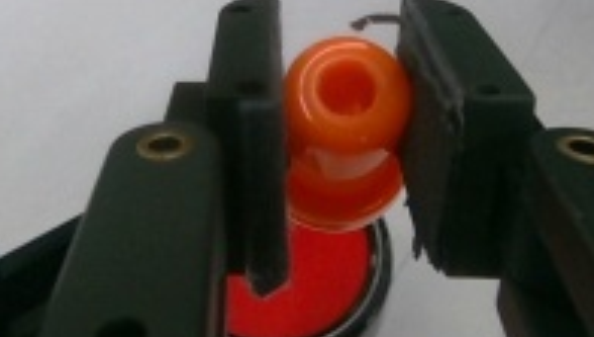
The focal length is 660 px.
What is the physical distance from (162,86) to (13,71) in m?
0.049

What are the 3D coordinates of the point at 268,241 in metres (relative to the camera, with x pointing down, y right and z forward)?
(0.009, -0.004, 0.083)

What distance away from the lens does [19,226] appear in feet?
0.607

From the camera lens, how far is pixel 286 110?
3.88 inches

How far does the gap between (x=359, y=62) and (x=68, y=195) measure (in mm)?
123

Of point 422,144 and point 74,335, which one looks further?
point 422,144

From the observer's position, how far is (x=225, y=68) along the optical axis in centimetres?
8.2

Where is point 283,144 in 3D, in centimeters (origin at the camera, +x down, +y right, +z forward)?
(-0.3, -0.2, 7.9)

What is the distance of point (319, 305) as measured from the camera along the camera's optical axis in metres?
0.174

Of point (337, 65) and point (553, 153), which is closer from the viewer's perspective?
point (553, 153)

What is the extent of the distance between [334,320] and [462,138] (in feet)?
0.339

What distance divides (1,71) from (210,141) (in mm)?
167

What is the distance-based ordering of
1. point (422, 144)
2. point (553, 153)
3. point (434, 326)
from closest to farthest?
point (553, 153) < point (422, 144) < point (434, 326)

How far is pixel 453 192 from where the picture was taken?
8.2cm

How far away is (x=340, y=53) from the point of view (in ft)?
0.326

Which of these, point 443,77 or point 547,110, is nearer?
point 443,77

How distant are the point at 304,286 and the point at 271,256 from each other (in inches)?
3.71

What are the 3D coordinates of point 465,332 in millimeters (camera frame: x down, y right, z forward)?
(46, 47, 189)

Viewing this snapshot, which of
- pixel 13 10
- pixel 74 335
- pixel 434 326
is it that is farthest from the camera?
pixel 13 10

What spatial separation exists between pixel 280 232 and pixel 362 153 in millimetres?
22

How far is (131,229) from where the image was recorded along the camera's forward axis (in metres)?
0.062

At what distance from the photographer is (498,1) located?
273 mm

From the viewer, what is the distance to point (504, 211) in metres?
0.083
